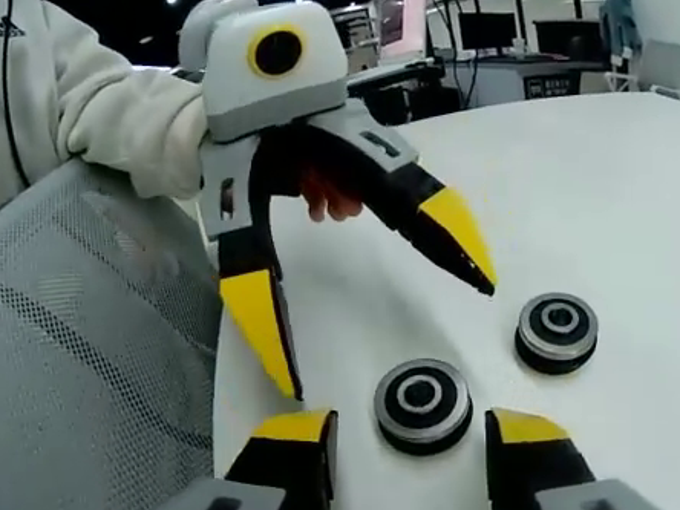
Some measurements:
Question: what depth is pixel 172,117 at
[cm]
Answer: Approximately 23 centimetres.

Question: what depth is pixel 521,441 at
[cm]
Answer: Approximately 7 centimetres.

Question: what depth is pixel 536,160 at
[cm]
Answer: Approximately 32 centimetres.

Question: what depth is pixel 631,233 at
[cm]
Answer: Approximately 18 centimetres.

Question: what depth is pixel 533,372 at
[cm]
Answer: Approximately 13 centimetres.

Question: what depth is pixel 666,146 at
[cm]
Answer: Approximately 27 centimetres.

